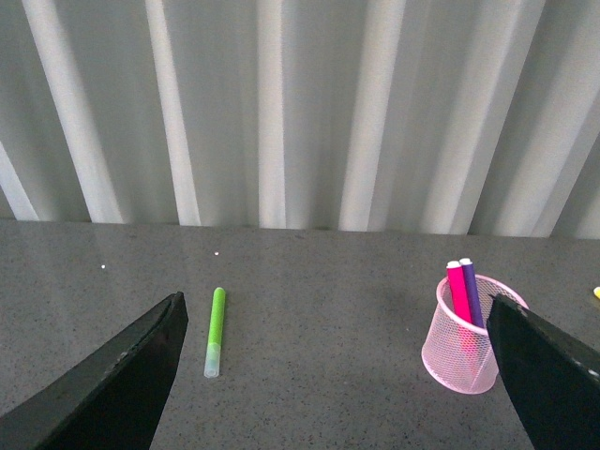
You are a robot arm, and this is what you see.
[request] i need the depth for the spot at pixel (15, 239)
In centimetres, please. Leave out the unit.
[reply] 61.4
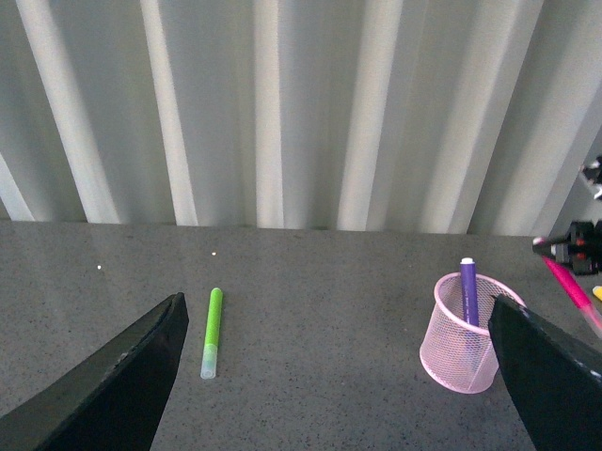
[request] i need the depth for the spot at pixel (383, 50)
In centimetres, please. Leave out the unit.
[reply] 50.8
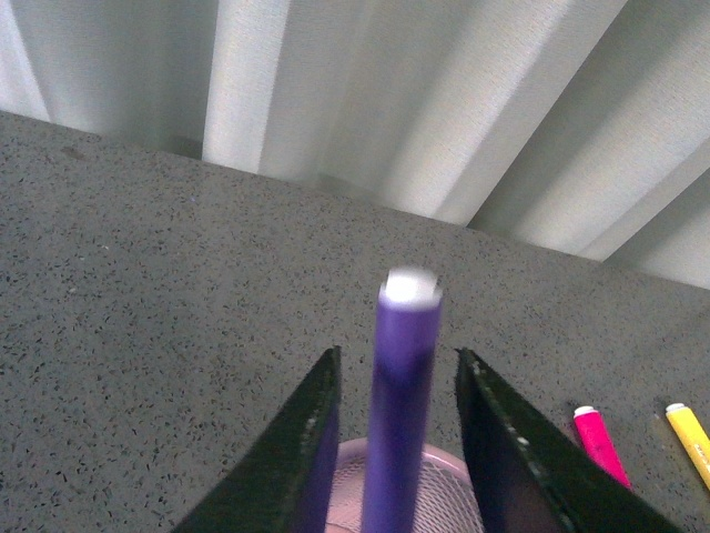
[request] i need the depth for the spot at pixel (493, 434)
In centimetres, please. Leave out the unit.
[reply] 7.9
